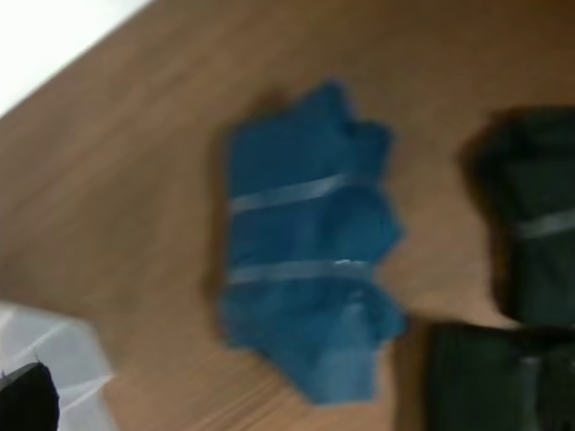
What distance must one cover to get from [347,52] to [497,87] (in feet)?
0.456

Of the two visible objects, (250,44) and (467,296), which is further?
(250,44)

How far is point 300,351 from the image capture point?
336mm

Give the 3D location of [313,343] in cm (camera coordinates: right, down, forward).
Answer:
(1.8, 9.2, 33.5)

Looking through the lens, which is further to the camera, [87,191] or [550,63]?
[87,191]

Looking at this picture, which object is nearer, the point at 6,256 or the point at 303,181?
the point at 303,181

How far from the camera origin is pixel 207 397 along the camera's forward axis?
15.37 inches

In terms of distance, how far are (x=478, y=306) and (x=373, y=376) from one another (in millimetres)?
106

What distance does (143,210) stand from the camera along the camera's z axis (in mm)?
446

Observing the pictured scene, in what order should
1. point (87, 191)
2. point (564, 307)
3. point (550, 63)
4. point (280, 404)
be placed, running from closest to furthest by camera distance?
1. point (564, 307)
2. point (280, 404)
3. point (550, 63)
4. point (87, 191)

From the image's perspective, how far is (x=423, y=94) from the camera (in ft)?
1.379

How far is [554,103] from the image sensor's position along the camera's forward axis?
39.6cm

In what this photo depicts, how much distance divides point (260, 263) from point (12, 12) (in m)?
0.333

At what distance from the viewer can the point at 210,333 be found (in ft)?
1.324

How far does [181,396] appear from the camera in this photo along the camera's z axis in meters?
0.395

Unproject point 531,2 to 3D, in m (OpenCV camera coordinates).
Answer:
(0.220, -0.193, 0.422)

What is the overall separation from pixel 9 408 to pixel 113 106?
454 millimetres

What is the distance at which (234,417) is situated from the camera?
38.2cm

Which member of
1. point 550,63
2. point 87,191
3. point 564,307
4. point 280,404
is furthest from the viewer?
point 87,191

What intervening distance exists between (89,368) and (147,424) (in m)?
0.075

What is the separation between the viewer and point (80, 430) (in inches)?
15.88

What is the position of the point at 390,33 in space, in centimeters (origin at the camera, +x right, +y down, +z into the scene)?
(9.7, -17.3, 44.2)

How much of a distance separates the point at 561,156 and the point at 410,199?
4.64 inches
